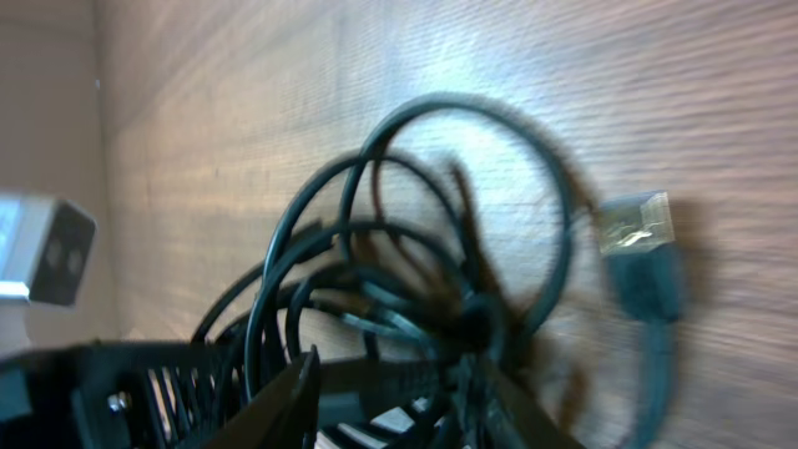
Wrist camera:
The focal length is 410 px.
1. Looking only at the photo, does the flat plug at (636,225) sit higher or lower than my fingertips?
higher
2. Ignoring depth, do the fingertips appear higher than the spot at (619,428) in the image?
yes
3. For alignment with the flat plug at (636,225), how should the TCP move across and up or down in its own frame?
right: 6.5 cm, then up: 2.6 cm
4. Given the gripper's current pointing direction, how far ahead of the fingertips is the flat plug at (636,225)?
roughly 2.7 cm
